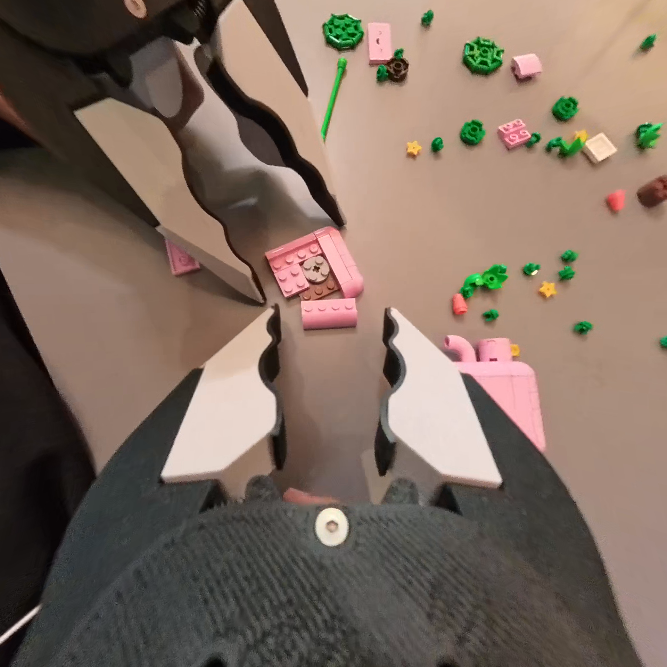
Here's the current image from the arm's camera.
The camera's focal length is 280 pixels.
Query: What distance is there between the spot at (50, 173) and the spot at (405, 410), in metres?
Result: 0.258 m
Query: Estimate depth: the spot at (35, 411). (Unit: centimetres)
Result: 14.2 cm
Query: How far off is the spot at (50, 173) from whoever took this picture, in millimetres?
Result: 180 mm
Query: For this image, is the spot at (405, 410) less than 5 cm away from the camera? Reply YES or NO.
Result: NO
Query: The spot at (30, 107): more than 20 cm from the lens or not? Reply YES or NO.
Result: NO
